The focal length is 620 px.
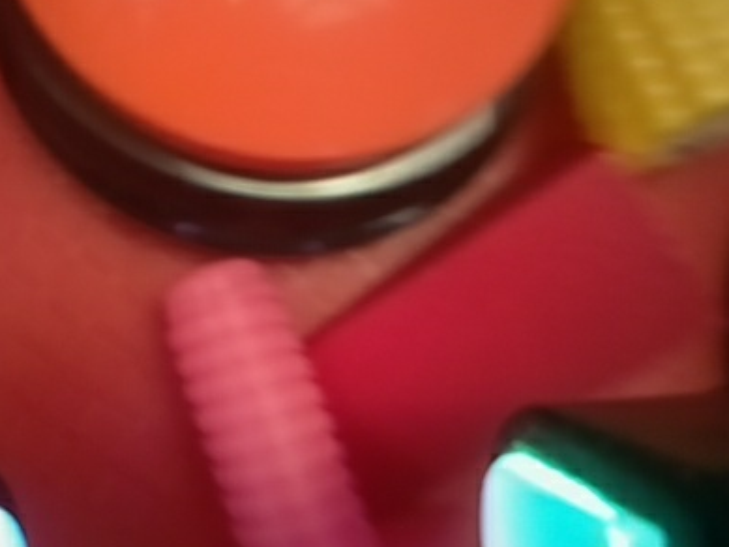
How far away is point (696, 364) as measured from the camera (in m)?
0.11

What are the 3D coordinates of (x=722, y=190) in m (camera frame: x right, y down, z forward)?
(0.064, -0.015, 0.116)

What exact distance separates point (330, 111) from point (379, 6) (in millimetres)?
13

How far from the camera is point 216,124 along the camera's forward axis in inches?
2.59

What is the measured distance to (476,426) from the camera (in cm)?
9.2

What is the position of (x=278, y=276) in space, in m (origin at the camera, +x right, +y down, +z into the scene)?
(-0.013, 0.000, 0.098)

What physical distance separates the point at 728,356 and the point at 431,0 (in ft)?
0.28

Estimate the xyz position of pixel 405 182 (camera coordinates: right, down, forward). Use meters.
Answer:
(0.005, -0.012, 0.081)

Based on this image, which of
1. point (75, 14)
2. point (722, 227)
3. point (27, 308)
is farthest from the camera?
point (722, 227)

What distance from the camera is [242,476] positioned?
79mm

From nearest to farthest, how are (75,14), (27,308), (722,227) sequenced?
(75,14) < (27,308) < (722,227)

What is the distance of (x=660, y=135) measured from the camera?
0.286 feet

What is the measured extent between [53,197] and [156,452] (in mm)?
43

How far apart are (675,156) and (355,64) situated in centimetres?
6.1

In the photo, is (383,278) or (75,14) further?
(383,278)

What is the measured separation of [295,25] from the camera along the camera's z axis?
0.218ft

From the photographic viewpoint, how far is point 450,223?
10.3 cm

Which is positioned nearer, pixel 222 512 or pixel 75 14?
pixel 75 14

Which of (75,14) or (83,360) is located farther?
(83,360)

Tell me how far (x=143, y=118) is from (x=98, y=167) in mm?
17

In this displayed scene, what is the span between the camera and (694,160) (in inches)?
4.52

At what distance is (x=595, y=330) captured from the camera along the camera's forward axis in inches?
3.53

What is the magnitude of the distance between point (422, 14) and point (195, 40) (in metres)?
0.03
